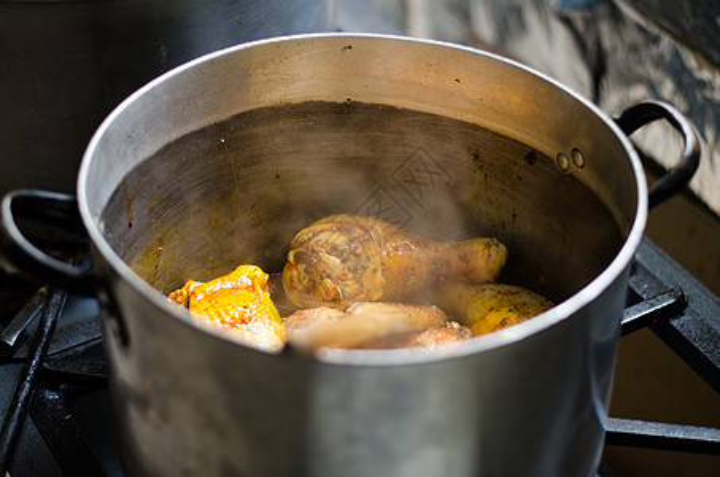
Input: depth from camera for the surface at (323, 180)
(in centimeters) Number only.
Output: 81.1
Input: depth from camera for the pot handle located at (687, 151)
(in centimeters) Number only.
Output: 63.2
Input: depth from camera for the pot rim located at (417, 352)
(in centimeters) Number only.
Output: 51.5
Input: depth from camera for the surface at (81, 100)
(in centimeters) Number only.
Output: 75.5
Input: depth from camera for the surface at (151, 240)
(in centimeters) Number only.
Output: 74.3
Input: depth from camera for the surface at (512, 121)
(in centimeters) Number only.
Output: 73.5
